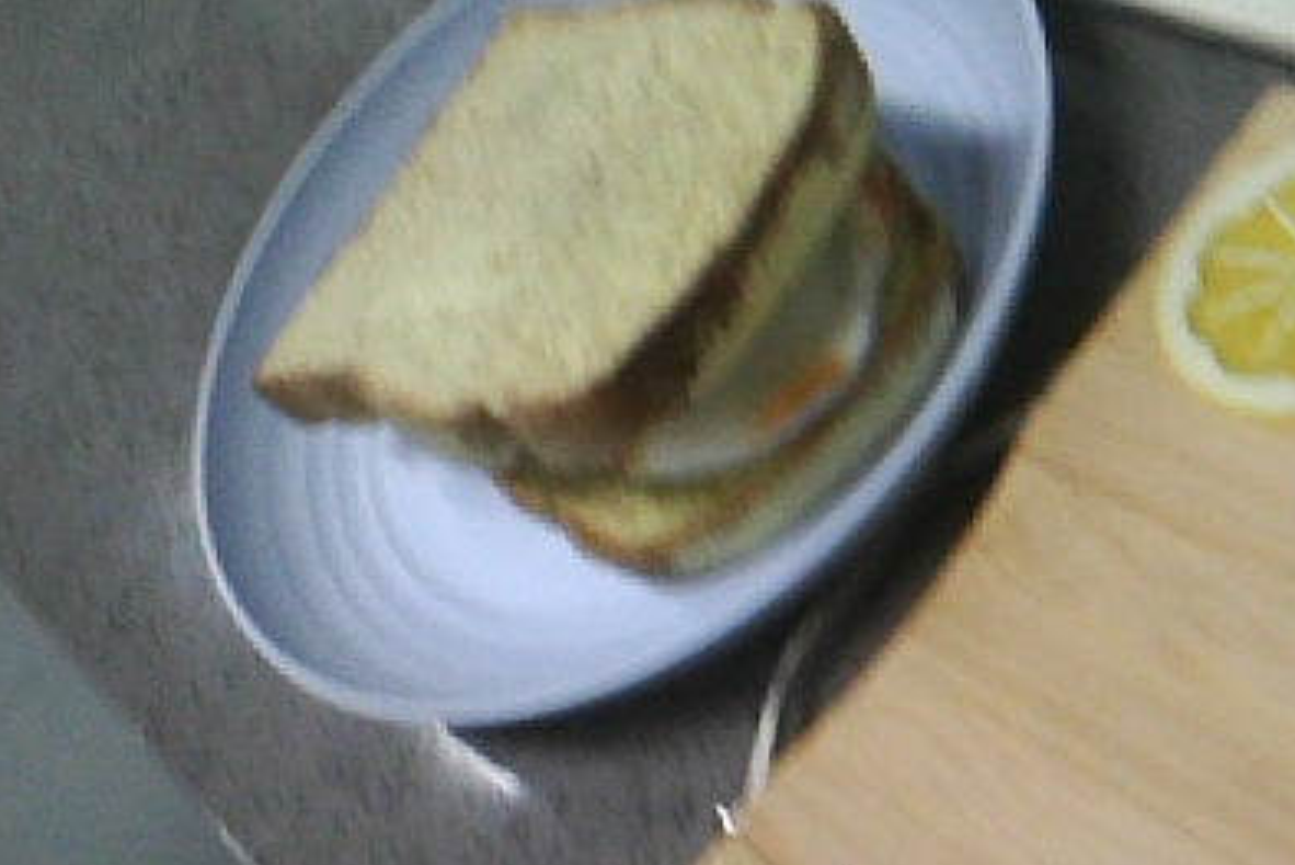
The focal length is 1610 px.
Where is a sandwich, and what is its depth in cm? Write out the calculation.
Pixel: (652, 284)
Opposite edges: (509, 491), (843, 26)
Apparent size = √((843 − 509)² + (491 − 26)²) = 573 px
Real size ≈ 11.0 cm
Depth = focal length × real size / apparent size = 1610 × 11.0 / 573 = 30.9 cm
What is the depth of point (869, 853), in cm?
28.0
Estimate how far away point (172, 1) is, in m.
0.55
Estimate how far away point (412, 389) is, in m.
0.32
